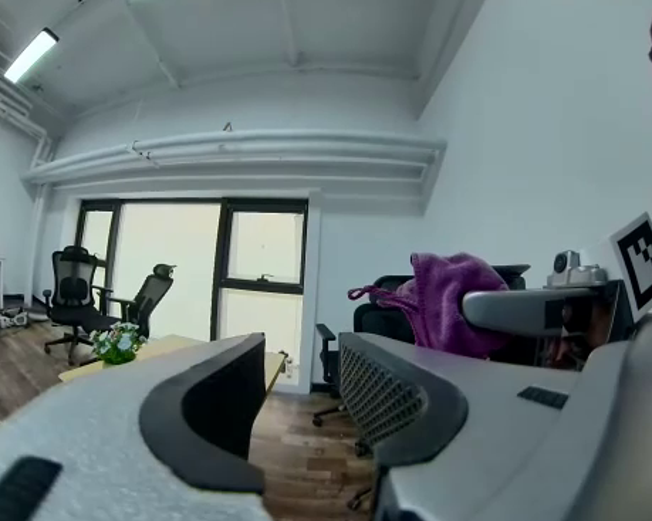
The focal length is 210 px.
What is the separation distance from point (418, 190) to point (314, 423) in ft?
6.90

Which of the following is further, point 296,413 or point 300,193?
point 300,193

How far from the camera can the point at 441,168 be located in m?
1.49

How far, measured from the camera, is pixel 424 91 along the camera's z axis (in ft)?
5.76

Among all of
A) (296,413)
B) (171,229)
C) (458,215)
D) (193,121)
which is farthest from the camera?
(171,229)

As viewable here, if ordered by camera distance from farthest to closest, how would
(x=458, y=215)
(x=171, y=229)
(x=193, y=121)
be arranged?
(x=171, y=229) → (x=193, y=121) → (x=458, y=215)

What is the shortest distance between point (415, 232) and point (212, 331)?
2211mm

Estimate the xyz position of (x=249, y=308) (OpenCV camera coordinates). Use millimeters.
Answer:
(-775, 511, 2125)

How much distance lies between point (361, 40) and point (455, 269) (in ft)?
8.40

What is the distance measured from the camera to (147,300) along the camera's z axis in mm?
1718

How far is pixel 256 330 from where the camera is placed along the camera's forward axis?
6.956 ft

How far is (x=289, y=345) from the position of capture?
212.3cm

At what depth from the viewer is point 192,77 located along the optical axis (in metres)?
1.66

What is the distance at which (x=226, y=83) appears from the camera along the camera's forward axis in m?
1.71

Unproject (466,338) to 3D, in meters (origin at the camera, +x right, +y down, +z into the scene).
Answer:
(0.094, 0.054, 0.131)

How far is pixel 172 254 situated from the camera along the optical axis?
2104 millimetres

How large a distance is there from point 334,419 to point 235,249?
1788mm

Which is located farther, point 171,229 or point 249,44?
point 171,229

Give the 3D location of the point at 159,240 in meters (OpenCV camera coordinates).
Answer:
(-1.951, -0.184, 2.109)

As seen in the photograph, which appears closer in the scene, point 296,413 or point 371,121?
point 296,413

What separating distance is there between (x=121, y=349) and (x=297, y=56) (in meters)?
2.72

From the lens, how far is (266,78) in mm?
1726

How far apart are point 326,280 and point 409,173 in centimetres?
126.1
